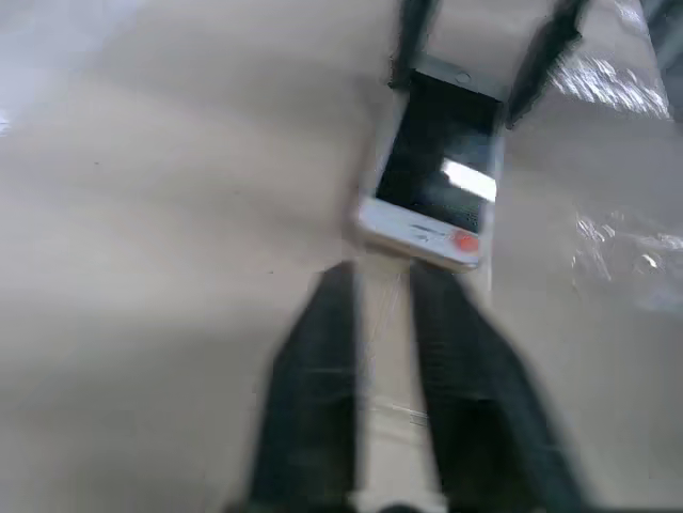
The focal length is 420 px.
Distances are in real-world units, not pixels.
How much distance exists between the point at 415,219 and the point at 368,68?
104mm

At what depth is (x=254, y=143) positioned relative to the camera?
188 mm

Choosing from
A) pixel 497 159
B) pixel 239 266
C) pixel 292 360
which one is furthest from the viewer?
pixel 497 159

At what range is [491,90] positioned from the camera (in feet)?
0.722

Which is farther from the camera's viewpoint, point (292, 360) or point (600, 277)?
point (600, 277)

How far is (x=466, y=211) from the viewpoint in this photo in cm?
18.0

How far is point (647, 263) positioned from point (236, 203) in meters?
0.186

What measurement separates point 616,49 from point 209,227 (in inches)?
12.29

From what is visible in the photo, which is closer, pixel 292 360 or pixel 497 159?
pixel 292 360

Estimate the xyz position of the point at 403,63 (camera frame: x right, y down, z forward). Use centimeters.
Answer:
(2.9, -8.9, 19.2)

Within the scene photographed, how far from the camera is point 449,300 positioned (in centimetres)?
7.8

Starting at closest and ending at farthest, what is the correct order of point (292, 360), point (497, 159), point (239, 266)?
point (292, 360)
point (239, 266)
point (497, 159)

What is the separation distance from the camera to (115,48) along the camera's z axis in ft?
0.686

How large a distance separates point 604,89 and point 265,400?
0.297 metres

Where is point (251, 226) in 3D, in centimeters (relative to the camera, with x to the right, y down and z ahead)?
(-3.5, -1.3, 16.5)

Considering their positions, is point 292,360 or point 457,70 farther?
point 457,70

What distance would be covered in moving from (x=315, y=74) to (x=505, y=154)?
0.106 m

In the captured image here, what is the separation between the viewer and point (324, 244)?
0.167m

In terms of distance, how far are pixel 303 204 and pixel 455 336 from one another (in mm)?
117

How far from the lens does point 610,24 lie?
0.317 meters

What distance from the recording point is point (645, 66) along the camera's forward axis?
0.939 feet

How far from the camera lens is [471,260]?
6.58 inches

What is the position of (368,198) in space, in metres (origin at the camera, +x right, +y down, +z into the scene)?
(0.011, -0.025, 0.174)
